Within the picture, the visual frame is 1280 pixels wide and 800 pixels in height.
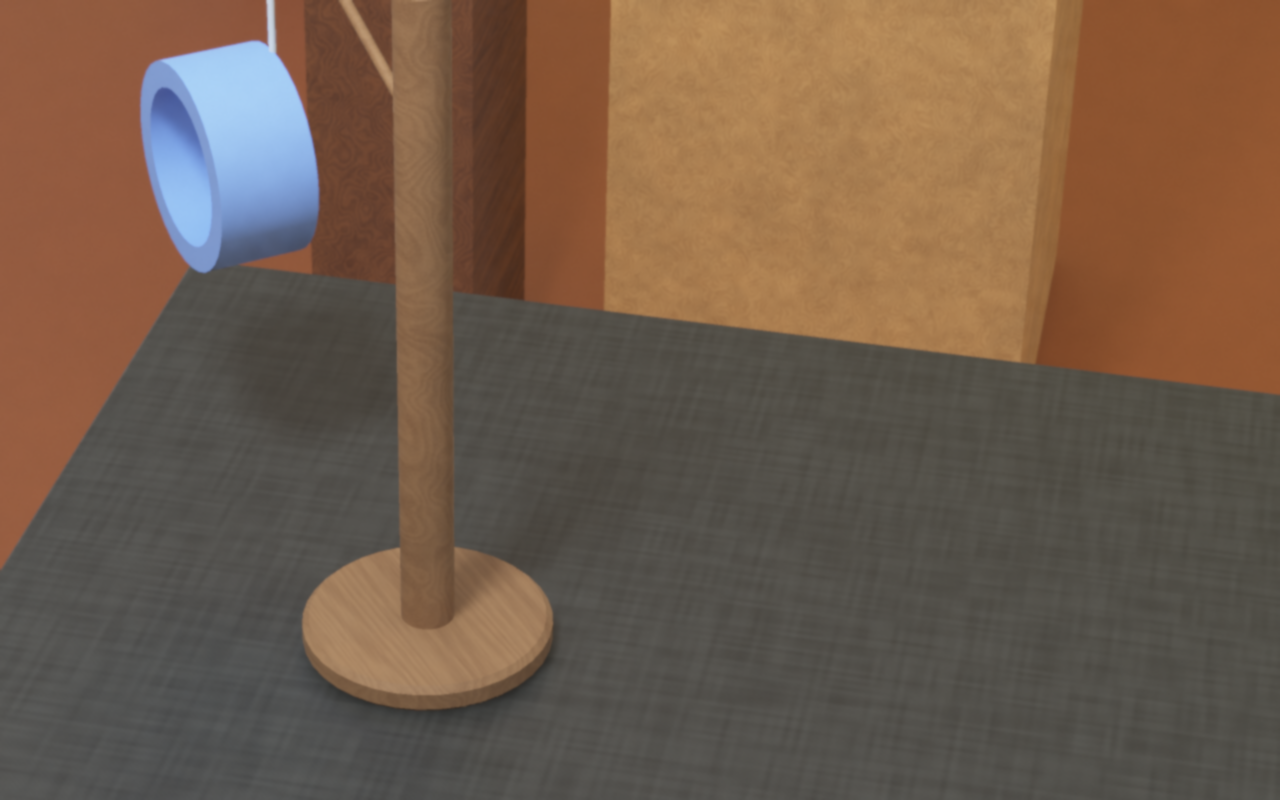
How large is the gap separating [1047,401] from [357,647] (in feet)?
1.37

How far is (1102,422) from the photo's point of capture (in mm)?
1750

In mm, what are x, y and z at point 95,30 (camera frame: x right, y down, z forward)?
(-575, -390, 3592)

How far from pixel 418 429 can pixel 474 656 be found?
4.48 inches

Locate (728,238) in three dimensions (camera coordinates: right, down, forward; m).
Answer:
(0.072, -0.130, 2.751)

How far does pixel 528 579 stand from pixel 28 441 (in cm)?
141.4

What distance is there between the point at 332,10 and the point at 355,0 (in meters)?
0.02

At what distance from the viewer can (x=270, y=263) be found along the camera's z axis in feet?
10.47

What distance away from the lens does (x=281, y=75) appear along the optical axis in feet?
5.14

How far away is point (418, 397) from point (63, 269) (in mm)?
1741

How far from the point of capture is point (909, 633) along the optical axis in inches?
62.65

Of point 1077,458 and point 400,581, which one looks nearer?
point 400,581

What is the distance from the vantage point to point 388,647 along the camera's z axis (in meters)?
1.55

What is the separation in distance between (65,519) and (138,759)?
0.19 m

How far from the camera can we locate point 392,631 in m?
1.56

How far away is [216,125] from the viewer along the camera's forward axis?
60.79 inches

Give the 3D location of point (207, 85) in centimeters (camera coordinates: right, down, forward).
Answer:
(-19.7, -14.3, 155.3)

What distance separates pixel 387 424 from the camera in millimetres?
1731

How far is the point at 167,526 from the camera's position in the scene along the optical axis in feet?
5.41

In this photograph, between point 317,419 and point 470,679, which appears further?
point 317,419
